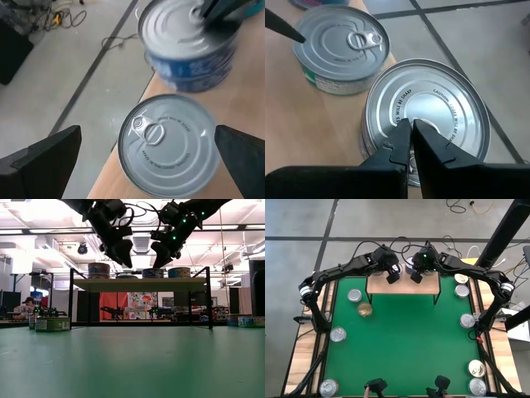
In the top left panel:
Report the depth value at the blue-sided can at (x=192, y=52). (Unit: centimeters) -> The depth is 13.7 centimeters.
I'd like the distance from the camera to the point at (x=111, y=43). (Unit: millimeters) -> 1730 millimeters, roughly.
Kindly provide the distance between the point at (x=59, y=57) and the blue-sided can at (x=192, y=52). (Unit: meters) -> My estimate is 2.028 meters.
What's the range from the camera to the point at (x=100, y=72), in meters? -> I'd say 1.636 meters.
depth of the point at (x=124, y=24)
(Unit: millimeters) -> Roughly 1768 millimeters.
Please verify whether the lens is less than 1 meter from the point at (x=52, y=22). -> no
